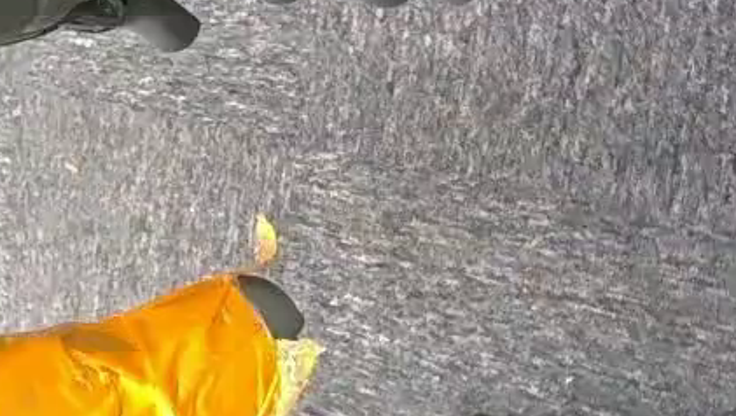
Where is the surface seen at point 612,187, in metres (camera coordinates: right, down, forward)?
(0.185, -0.016, 0.594)

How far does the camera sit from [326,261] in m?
0.741

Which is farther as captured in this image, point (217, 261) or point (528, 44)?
point (217, 261)

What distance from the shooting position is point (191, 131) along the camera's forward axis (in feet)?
2.698

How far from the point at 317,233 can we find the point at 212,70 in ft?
0.712

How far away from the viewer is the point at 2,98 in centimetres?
100.8

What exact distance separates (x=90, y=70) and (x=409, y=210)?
1.546ft

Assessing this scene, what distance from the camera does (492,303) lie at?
2.144 ft

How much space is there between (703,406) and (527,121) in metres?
0.250

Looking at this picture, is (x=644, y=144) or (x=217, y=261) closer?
(x=644, y=144)

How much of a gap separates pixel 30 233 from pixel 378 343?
0.556 meters

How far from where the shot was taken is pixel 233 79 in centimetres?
78.5

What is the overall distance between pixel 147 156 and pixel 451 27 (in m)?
0.401

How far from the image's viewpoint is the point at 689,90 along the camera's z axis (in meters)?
0.561

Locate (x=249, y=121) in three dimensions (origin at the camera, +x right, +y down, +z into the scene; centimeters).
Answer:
(-12.5, -9.0, 77.8)

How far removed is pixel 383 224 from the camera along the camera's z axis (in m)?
0.703

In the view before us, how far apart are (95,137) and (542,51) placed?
562 mm

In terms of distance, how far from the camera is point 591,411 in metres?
0.617

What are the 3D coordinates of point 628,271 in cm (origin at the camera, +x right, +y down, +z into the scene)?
(19.6, 4.9, 59.3)

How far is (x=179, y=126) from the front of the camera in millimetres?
833
